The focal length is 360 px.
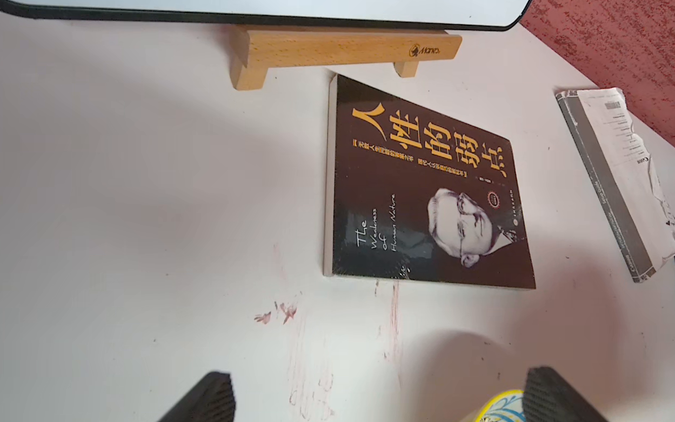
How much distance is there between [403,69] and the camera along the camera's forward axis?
326 millimetres

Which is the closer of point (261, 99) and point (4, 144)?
point (4, 144)

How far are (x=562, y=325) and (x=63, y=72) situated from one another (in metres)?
0.43

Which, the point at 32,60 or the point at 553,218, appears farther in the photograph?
the point at 553,218

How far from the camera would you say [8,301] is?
181mm

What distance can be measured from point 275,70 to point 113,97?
10.3cm

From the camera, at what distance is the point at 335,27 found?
24.0 cm

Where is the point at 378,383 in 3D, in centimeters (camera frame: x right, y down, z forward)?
(2.8, 10.4, 24.6)

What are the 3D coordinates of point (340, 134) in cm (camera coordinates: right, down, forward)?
(0.4, -5.4, 26.8)

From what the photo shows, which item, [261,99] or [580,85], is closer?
[261,99]

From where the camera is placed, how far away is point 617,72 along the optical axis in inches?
21.68

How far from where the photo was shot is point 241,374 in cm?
21.3

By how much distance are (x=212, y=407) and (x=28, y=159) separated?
0.17m

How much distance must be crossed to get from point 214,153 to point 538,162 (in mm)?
358

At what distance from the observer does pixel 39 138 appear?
199 millimetres

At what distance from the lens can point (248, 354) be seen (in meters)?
0.22

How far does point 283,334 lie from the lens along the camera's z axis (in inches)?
8.95

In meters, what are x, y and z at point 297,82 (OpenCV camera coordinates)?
(-0.029, -0.093, 0.277)

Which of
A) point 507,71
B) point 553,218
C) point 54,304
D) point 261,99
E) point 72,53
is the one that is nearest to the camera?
point 54,304

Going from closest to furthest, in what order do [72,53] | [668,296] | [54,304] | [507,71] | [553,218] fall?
[54,304]
[72,53]
[553,218]
[507,71]
[668,296]

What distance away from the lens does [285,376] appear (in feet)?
0.73

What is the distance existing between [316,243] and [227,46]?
143 mm

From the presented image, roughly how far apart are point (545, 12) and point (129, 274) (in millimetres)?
580
